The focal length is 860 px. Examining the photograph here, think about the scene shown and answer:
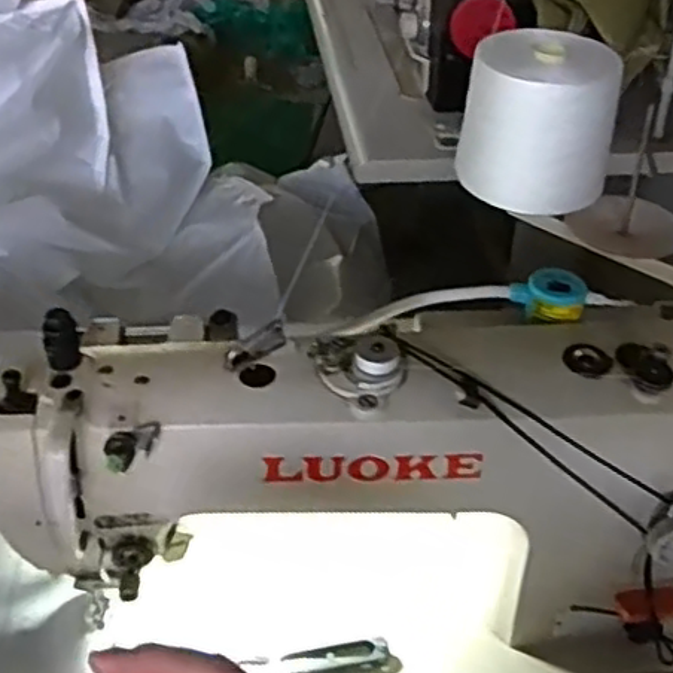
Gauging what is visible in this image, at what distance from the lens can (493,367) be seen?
574 millimetres

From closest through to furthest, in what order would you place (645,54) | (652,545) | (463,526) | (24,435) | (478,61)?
(24,435) → (652,545) → (463,526) → (478,61) → (645,54)

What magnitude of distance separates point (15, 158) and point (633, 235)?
914mm

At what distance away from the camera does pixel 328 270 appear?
4.961ft

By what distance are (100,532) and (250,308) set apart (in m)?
0.81

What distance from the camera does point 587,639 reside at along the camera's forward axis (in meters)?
0.64

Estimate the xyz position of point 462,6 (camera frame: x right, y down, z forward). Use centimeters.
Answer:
(18.8, -49.3, 123.3)

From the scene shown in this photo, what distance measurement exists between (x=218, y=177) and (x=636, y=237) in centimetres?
102.5

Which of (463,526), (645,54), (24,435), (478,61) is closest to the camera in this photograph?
(24,435)

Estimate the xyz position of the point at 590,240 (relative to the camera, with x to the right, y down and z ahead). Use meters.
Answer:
(0.299, -0.113, 0.980)

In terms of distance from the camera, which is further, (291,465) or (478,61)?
(478,61)

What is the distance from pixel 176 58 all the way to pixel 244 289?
639 millimetres

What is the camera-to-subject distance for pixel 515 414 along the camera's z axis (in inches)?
19.63

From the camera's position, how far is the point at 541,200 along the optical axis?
901 mm

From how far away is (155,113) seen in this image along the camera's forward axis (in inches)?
64.01

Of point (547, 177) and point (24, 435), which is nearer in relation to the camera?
point (24, 435)

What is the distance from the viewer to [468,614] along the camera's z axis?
0.66 meters

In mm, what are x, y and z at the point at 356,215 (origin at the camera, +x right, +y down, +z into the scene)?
(44, -250, 1737)

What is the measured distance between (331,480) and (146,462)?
0.340ft

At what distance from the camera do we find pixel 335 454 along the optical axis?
49.3 cm

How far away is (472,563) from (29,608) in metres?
0.32

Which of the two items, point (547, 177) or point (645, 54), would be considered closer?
point (547, 177)

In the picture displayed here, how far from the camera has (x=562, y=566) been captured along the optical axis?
56.8 cm
